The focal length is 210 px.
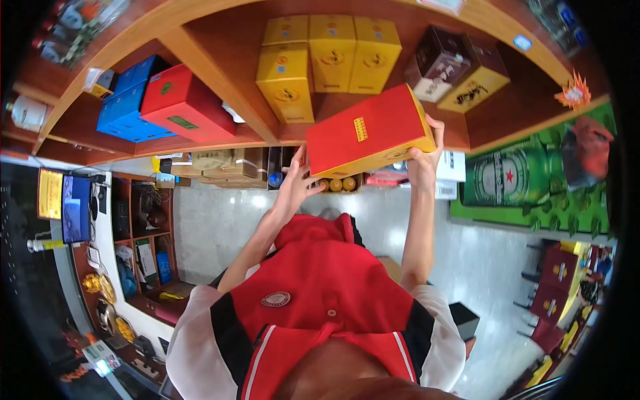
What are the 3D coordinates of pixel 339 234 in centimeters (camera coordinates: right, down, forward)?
(8.7, 13.3, 57.6)

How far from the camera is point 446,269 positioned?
4.440 feet

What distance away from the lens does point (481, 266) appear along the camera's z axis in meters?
1.39

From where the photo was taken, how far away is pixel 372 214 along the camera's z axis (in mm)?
1609

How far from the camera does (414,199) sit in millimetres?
393

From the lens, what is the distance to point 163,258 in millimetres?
1483

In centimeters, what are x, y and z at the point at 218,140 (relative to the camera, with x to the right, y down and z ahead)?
(-27.3, -14.4, 55.9)

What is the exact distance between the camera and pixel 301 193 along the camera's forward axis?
47.5cm

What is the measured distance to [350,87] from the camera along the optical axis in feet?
1.73

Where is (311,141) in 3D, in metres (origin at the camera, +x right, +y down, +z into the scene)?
(0.004, -0.095, 0.408)

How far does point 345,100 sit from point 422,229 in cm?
42.2

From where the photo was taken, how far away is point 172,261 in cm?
154.5

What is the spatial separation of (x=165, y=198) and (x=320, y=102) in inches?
65.97

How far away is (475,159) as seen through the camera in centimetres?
103.6
